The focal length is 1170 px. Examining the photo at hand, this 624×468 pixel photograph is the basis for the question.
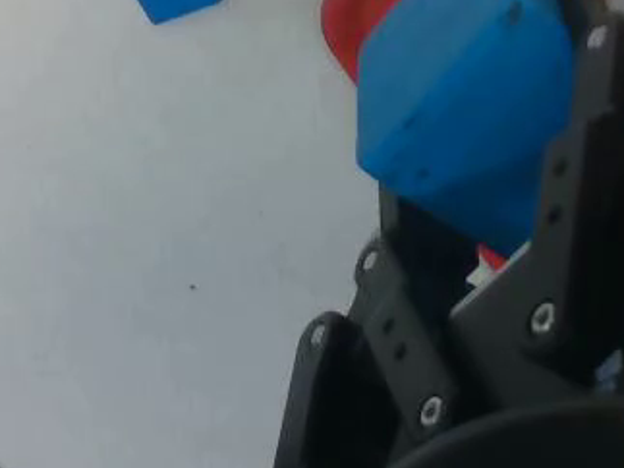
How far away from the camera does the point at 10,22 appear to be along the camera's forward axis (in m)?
0.457

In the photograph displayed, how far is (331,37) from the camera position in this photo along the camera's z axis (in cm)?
42.8

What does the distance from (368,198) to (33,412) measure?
0.233 metres

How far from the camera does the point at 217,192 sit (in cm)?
50.4

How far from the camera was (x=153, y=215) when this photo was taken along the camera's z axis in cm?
51.7

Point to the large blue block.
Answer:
(466, 86)

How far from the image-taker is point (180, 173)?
0.500 metres

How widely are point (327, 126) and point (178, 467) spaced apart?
0.247 meters

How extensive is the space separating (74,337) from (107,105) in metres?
0.144

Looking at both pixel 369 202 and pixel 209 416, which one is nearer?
pixel 369 202

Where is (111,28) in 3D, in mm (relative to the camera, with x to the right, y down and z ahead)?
(-77, -79, 454)

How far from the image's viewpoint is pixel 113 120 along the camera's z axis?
0.484 meters

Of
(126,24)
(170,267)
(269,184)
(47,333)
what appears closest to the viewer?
(126,24)

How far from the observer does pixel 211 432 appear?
615 millimetres

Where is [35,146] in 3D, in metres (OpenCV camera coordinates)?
(-0.116, -0.037, 0.496)

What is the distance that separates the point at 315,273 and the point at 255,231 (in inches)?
1.41

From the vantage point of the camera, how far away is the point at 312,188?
1.635 ft

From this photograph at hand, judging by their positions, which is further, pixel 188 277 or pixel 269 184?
pixel 188 277
